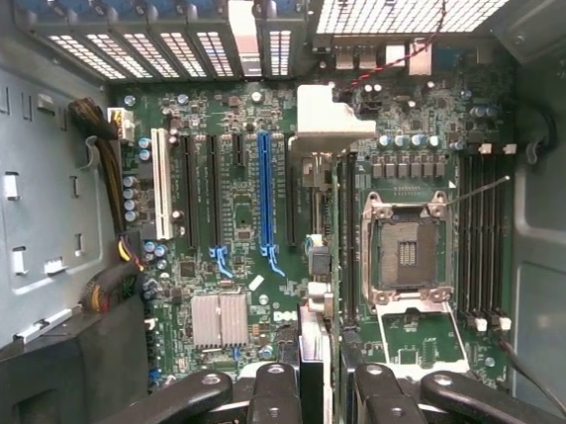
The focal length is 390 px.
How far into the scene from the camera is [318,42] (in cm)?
28.5

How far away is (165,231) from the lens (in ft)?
1.000

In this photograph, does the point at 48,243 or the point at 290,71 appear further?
the point at 290,71

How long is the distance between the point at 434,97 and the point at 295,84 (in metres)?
0.114

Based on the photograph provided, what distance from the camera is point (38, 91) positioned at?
22.5 cm

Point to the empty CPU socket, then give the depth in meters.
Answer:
(407, 248), 0.320 meters

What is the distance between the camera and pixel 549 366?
0.279 meters

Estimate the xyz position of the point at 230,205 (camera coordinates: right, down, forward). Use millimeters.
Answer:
(-43, -5, 318)

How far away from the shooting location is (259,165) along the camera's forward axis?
30.6 cm

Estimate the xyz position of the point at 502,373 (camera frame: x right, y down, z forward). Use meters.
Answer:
(0.193, 0.142, 0.329)

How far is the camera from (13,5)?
0.677ft

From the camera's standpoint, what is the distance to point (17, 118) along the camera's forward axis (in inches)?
8.13

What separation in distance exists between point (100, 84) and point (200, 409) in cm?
27.8

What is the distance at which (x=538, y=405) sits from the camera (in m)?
0.289

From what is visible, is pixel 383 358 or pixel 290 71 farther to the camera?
pixel 383 358

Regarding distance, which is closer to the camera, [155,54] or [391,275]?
[155,54]

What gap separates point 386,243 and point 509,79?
0.169 m

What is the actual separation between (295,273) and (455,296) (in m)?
0.138
